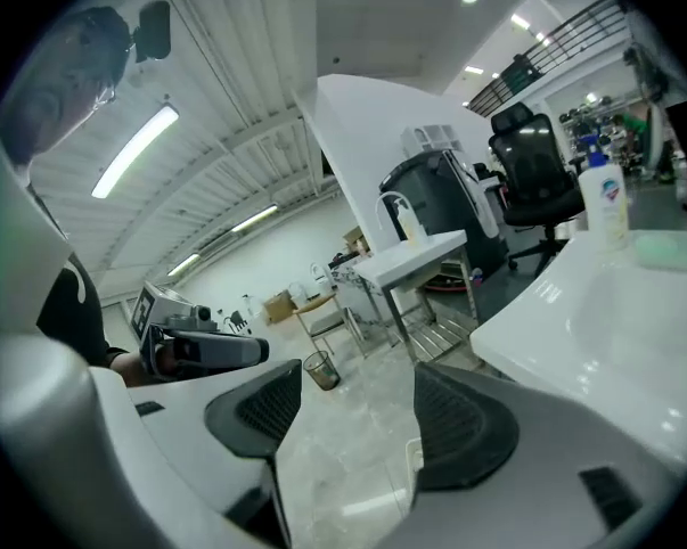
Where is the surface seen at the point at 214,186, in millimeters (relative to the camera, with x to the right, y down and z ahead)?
(-2234, -1528, 2420)

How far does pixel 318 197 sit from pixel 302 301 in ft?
10.160

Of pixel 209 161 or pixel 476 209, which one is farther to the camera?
pixel 209 161

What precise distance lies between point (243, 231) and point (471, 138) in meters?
6.091

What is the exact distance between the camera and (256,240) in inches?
197.77

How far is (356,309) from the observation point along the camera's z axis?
172.3cm

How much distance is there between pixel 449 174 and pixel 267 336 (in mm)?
3657

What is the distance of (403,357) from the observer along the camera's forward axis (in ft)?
4.098

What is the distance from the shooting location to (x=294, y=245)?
5.159 m

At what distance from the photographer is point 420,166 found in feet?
3.306

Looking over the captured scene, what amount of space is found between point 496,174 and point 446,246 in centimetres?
316.2

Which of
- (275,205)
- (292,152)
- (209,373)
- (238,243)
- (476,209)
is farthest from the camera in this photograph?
(238,243)

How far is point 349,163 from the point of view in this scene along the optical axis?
1.410 meters

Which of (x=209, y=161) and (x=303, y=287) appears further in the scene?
(x=303, y=287)

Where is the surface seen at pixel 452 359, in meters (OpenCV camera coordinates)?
(0.738, 0.577, 0.965)

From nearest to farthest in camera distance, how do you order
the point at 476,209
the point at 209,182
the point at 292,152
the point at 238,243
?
the point at 476,209, the point at 209,182, the point at 292,152, the point at 238,243

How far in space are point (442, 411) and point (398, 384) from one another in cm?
122.2

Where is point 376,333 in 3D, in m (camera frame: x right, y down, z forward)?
(0.352, 0.632, 1.764)

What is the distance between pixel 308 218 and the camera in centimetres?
512.2

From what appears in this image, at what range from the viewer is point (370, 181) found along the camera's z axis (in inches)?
56.76

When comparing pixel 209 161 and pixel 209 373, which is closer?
pixel 209 373

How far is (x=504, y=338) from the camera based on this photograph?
147 mm

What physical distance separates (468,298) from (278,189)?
3904 mm
